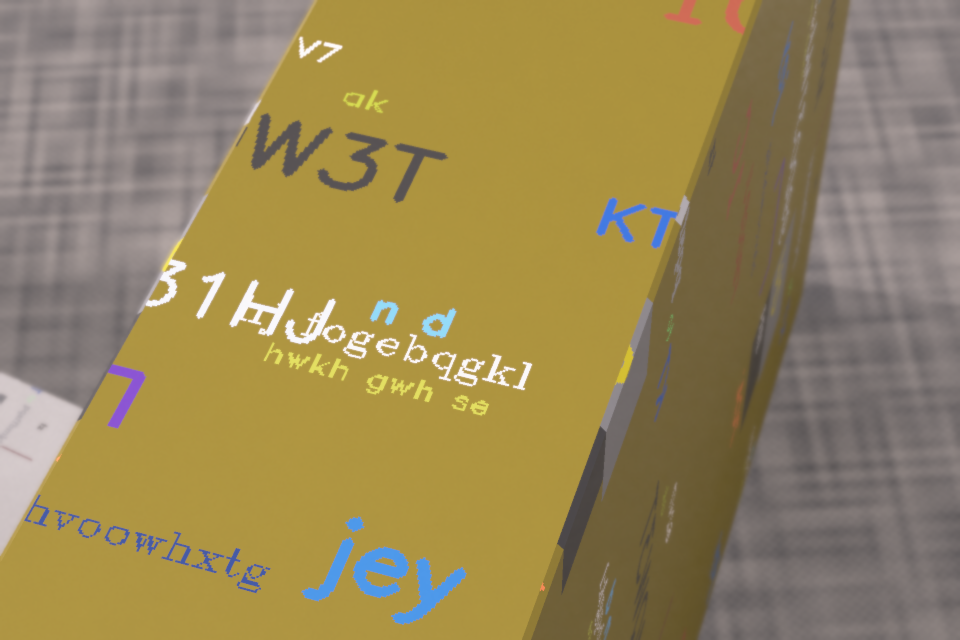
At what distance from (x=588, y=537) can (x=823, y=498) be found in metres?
0.23

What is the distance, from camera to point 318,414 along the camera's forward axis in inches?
10.07

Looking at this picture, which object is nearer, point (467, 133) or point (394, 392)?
point (394, 392)

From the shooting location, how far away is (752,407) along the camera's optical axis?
0.46 metres

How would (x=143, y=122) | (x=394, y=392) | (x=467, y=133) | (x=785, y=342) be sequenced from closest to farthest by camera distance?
1. (x=394, y=392)
2. (x=467, y=133)
3. (x=785, y=342)
4. (x=143, y=122)

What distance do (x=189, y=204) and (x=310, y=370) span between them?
29.4cm

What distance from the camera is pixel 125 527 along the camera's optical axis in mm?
245

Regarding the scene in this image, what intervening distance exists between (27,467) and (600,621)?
0.20 meters

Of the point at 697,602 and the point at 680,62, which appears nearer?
the point at 680,62

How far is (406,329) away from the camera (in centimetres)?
26.4

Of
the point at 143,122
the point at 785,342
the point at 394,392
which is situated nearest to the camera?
the point at 394,392

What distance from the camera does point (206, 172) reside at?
55.5 cm

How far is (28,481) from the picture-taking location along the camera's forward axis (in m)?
0.46

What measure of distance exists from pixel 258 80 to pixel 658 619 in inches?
9.95

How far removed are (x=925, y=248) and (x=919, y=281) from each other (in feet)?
0.04

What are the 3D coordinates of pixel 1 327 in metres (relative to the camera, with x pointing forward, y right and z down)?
(0.521, -0.113, 0.002)

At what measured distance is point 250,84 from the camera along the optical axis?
576mm

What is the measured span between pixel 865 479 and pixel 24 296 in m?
0.20

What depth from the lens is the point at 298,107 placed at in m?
0.29

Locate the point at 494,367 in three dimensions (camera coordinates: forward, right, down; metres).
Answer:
(0.260, 0.002, 0.006)

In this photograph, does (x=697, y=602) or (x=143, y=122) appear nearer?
(x=697, y=602)

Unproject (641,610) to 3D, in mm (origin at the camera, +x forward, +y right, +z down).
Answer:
(339, 25, 45)

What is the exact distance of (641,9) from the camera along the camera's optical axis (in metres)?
0.30
